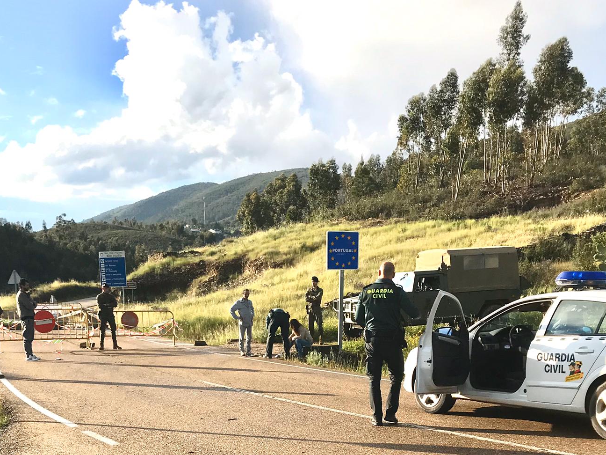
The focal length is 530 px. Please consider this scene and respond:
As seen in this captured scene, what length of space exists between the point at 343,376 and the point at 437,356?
14.3 ft

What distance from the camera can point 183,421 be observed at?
6.88 meters

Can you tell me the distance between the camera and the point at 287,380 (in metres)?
9.82

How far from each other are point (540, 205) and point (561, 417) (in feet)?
139

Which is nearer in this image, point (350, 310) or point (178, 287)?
point (350, 310)

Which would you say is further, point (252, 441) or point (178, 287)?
point (178, 287)

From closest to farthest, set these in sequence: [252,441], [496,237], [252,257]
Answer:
[252,441] < [496,237] < [252,257]

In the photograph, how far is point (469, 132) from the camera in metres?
47.4

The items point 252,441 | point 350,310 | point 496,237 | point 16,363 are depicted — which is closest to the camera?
point 252,441

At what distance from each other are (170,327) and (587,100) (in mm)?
57972

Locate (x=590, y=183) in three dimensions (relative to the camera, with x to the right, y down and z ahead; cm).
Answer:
(2384, -363, 4422)

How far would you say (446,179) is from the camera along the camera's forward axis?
6633 centimetres

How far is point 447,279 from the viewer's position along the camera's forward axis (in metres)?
16.5

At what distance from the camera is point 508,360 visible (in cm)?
665

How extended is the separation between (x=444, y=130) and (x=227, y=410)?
55365mm

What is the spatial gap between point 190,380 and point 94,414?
278 cm

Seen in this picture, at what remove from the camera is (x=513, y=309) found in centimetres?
647

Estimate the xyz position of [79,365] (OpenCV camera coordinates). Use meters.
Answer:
(-5.29, 3.26, 12.29)

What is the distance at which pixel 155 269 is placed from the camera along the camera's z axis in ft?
153

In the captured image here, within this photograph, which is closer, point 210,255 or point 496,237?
point 496,237

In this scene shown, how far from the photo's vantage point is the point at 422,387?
20.9 ft

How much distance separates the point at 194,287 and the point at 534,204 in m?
29.6

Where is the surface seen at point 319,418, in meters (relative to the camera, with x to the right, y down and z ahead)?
(0.21, 2.46, 6.78)
